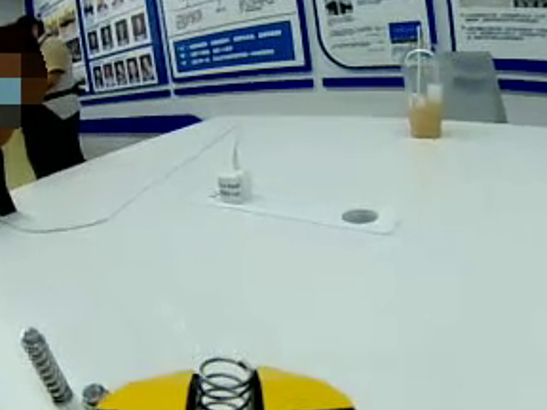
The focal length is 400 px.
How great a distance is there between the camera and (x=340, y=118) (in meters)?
1.020

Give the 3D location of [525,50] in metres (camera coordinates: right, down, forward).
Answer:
(1.255, -0.720, 1.565)

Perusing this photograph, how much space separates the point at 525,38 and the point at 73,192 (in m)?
1.984

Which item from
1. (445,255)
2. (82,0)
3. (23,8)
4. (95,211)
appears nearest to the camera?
(445,255)

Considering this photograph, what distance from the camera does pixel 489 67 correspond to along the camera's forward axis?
140.9 cm

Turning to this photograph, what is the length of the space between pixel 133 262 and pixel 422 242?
0.293 meters

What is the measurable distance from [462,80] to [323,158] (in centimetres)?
117.5

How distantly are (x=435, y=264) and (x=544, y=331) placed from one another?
124 mm

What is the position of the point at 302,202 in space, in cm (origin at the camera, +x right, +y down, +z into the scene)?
(3.7, -0.3, 50.6)

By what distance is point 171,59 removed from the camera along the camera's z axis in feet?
9.189

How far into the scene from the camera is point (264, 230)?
44.0cm

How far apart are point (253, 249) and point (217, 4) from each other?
8.032ft

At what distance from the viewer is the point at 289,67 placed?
2330mm

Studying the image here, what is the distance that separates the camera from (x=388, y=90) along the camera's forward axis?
6.778 feet

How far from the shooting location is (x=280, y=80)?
2413mm

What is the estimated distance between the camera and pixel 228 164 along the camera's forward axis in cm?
71.1

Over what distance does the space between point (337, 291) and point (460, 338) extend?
110mm

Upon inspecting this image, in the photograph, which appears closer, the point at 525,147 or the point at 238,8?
the point at 525,147

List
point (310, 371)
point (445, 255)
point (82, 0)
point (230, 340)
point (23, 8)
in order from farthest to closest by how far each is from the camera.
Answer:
point (23, 8) → point (82, 0) → point (445, 255) → point (230, 340) → point (310, 371)

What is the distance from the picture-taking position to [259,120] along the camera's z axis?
110.0cm

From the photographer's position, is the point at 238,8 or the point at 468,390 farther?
the point at 238,8

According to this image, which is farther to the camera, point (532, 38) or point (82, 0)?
point (82, 0)

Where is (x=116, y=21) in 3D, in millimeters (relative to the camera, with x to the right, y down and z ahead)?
(-1308, -1564, 2955)
